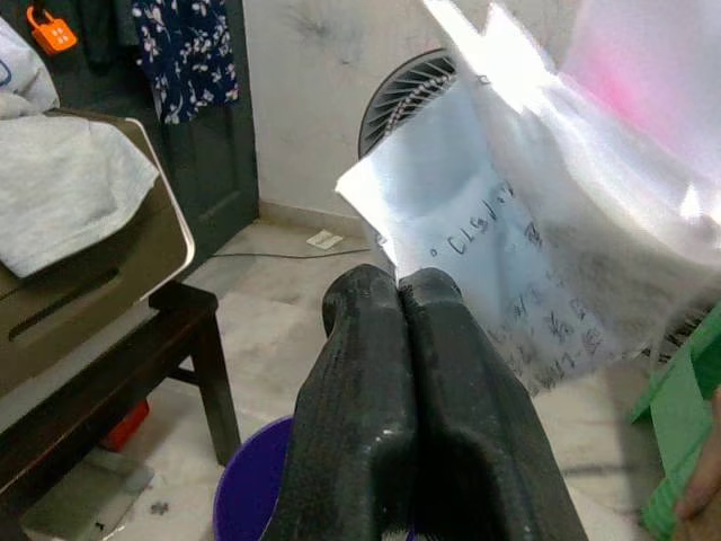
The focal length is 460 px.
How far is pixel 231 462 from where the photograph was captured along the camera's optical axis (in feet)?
2.043

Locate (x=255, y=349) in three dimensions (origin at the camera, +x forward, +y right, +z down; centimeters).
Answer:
(116.2, -26.9, 20.7)

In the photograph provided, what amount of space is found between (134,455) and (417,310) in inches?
40.82

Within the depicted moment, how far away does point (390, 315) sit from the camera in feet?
0.235

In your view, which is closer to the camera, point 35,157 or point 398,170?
point 398,170

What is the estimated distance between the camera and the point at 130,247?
528mm

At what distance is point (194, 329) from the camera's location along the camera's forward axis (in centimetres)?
69.4

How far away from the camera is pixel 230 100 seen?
127.7cm

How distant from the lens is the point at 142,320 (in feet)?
2.176

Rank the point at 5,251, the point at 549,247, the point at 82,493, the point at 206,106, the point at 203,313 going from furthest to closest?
the point at 206,106
the point at 82,493
the point at 203,313
the point at 5,251
the point at 549,247

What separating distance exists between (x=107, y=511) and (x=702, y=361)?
1.125m

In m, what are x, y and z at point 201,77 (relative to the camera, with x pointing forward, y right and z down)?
(1.178, -0.415, -0.498)

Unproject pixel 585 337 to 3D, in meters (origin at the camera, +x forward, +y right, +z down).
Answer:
(0.106, 0.052, 0.016)

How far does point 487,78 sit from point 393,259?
0.052 meters

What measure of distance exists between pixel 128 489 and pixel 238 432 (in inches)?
8.84

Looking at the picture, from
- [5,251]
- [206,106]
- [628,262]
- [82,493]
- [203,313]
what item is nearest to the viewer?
[628,262]

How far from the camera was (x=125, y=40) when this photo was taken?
0.927 m

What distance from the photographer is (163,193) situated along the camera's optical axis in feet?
1.884

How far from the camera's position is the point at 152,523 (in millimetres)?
825

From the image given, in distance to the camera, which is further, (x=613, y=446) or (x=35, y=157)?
(x=613, y=446)

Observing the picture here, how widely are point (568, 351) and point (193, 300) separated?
0.682 metres

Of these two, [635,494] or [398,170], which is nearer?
[398,170]

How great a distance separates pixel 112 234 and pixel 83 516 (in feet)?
2.047
